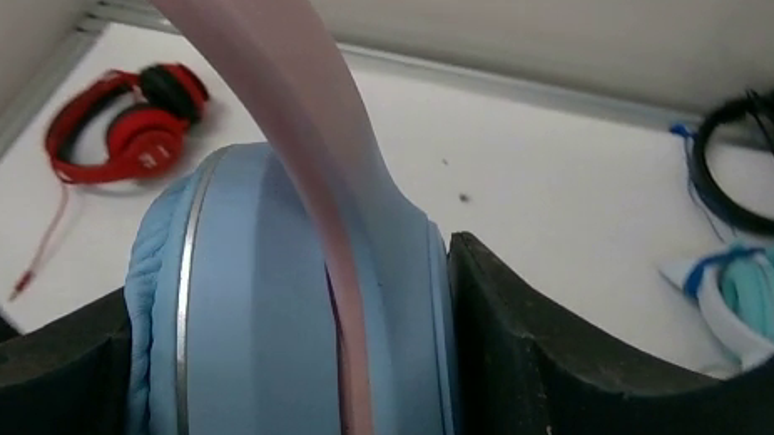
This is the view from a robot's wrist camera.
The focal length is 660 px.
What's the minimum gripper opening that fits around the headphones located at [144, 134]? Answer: 0.185 m
